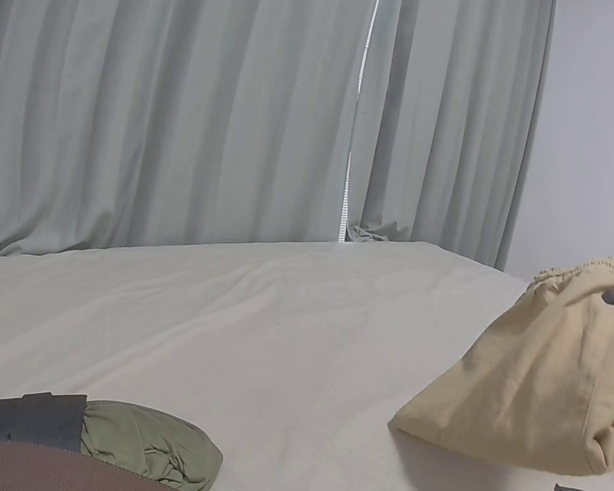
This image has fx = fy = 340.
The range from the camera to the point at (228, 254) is 109.7 cm.
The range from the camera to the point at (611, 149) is 158.7 cm.
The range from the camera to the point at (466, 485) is 24.8 cm.
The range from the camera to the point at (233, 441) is 31.0 cm.
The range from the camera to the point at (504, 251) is 207.3 cm.
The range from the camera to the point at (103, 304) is 62.1 cm.
